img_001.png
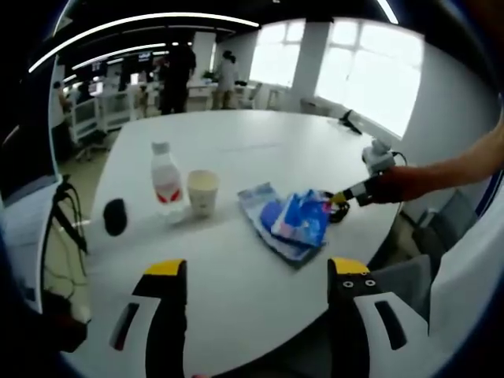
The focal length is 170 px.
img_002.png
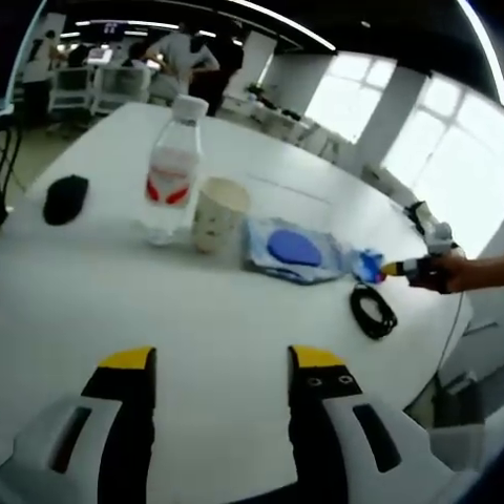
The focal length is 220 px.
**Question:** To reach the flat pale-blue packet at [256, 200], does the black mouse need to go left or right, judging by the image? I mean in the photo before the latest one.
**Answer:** Right.

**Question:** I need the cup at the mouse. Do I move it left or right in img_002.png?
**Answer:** Left.

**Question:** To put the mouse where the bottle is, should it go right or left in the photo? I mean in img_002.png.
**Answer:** Right.

